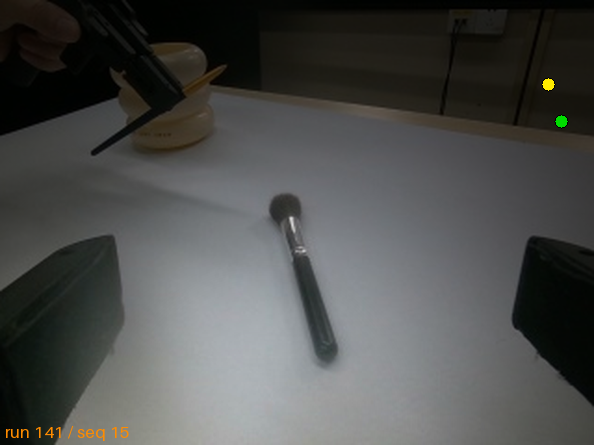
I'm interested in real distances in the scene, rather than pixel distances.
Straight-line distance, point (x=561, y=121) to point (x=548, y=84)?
0.131 m.
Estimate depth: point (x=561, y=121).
1.352 m.
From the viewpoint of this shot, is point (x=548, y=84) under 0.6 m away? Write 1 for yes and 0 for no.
0
